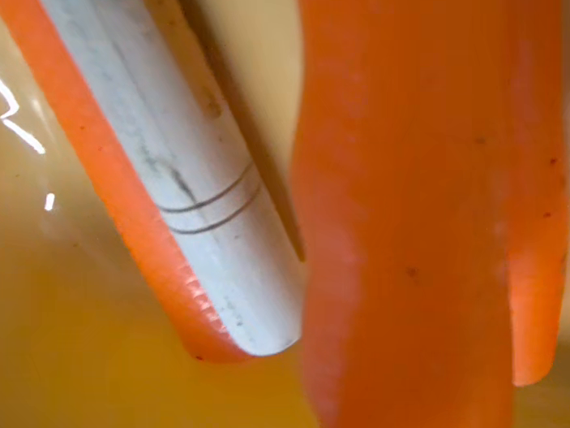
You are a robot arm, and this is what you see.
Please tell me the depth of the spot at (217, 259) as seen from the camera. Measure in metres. About 0.133 m.
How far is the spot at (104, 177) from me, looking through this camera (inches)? Estimated at 5.6 in.
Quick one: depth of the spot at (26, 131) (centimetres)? Estimated at 17.3 cm.
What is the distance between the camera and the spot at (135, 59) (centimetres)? About 10.9 cm.
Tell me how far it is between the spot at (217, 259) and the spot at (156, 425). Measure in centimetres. 6.1 cm or so.
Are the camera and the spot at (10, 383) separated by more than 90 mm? Yes
